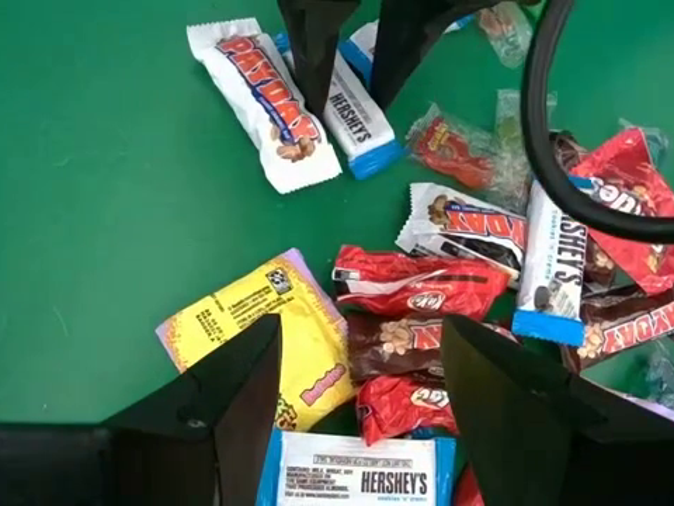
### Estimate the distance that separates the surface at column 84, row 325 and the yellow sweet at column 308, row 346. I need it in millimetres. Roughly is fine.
~101mm

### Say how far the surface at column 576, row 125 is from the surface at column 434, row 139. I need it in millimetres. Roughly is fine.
~111mm

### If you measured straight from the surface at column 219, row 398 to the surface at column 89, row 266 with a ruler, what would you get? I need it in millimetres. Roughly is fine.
~167mm

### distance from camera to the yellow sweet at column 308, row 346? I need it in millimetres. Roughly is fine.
~210mm

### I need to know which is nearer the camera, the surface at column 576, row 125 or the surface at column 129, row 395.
the surface at column 129, row 395

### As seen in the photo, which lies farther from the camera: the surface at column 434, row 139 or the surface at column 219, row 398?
the surface at column 434, row 139

